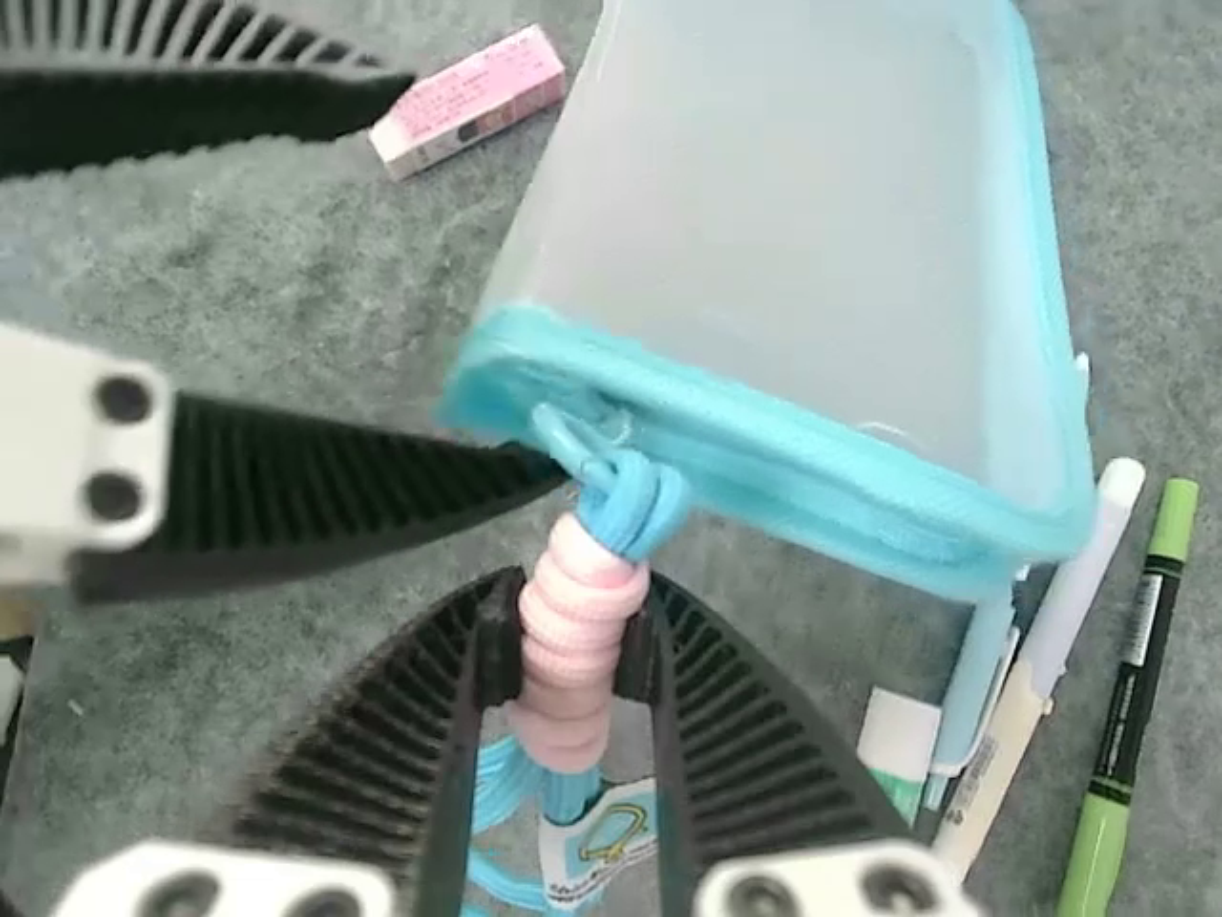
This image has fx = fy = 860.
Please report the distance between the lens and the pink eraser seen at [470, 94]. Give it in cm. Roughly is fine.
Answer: 25 centimetres.
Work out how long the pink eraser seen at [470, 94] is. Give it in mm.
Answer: 61 millimetres.
